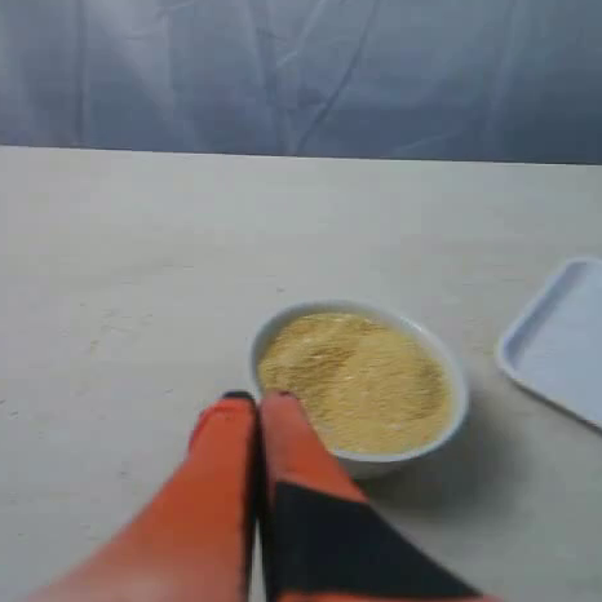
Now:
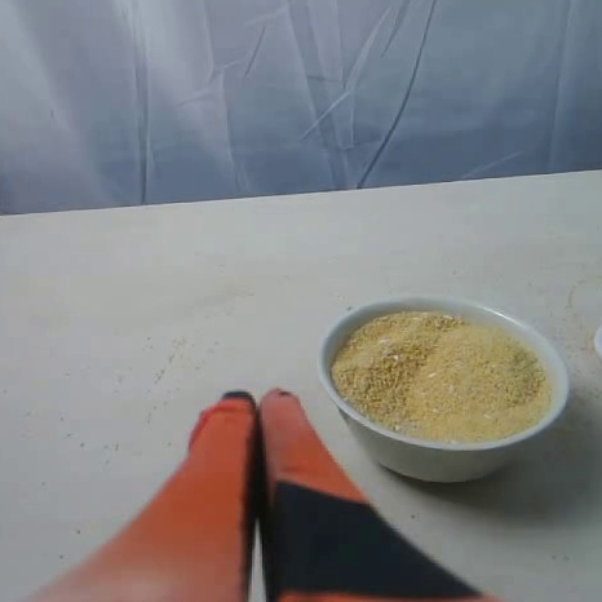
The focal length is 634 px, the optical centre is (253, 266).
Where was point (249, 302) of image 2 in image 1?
[182, 274]
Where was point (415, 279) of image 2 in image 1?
[343, 265]
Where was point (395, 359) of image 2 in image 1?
[317, 359]
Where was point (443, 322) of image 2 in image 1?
[363, 325]
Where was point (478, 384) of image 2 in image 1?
[390, 393]
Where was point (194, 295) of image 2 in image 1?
[127, 260]
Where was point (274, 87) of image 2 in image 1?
[224, 37]
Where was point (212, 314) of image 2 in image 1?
[144, 284]
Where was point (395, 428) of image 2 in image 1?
hidden
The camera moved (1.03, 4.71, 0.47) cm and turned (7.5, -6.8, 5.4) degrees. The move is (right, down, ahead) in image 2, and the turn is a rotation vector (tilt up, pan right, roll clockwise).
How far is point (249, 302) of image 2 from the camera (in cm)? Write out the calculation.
Match in image 1: (182, 274)
Lens distortion: small
Corrected for the turn = (182, 274) rotated by (-7.5, 6.8, -5.4) degrees = (262, 360)
Parallax in y = 360 − 302 = 58 px
Pixels from centre = 360 − 266 = 94 px
Depth = (focal length × move down − pixels from centre × move ahead) ÷ parallax = (634 × 4.71 − 94 × 0.47) ÷ 58 = (2986.14 − 44.18) ÷ 58 = 2941.96 ÷ 58 = 50.7 cm
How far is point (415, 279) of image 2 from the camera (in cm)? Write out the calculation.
Match in image 1: (343, 265)
Lens distortion: small
Corrected for the turn = (343, 265) rotated by (-7.5, 6.8, -5.4) degrees = (426, 337)
Parallax in y = 337 − 279 = 58 px
Pixels from centre = 337 − 266 = 71 px
Depth = (focal length × move down − pixels from centre × move ahead) ÷ parallax = (634 × 4.71 − 71 × 0.47) ÷ 58 = (2986.14 − 33.37) ÷ 58 = 2952.77 ÷ 58 = 50.9 cm
